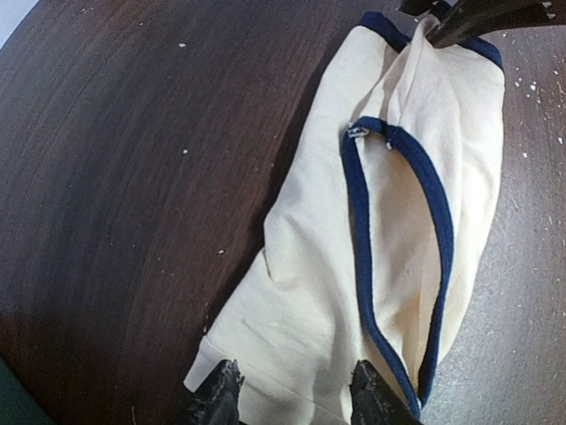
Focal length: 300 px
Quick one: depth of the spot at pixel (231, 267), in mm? approximately 123 millimeters
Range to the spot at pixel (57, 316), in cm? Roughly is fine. approximately 12 centimeters
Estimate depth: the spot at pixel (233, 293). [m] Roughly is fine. approximately 0.11 meters
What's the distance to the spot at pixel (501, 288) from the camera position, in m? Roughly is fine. approximately 0.11 meters
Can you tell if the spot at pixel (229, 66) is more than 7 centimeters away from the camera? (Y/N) Y
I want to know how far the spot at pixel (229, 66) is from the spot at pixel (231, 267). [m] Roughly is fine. approximately 0.11 meters
